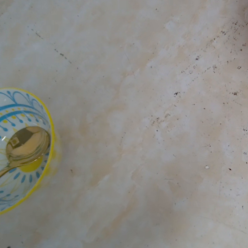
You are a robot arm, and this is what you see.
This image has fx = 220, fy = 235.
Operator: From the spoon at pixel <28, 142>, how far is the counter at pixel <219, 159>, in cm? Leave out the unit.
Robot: 21.0
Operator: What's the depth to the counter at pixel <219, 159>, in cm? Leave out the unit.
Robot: 22.4
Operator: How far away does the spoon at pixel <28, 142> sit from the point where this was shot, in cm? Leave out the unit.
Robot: 28.9
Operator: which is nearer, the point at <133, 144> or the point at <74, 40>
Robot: point at <133, 144>
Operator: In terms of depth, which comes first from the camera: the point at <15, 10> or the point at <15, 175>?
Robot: point at <15, 175>
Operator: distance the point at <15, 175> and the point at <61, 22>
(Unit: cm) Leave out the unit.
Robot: 20.2
